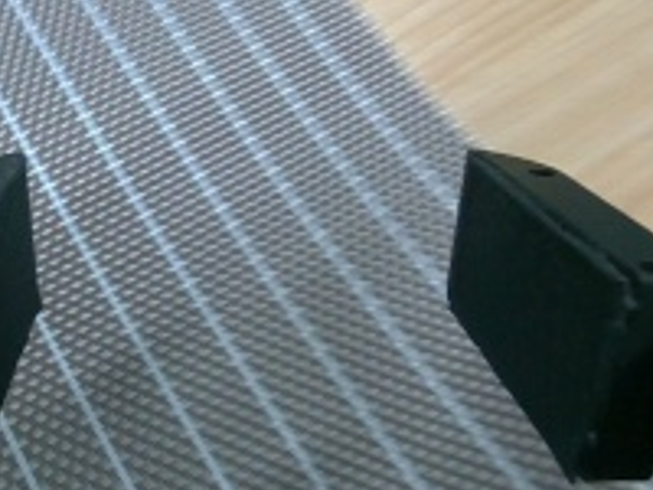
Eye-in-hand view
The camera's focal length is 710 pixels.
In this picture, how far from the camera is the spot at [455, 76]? 15.3 cm
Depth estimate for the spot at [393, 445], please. 13.1 cm
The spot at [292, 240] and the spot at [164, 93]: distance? 4.2 cm
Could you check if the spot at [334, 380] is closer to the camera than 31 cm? yes
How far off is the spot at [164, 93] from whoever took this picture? 14.9 cm
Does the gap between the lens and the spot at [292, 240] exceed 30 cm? no
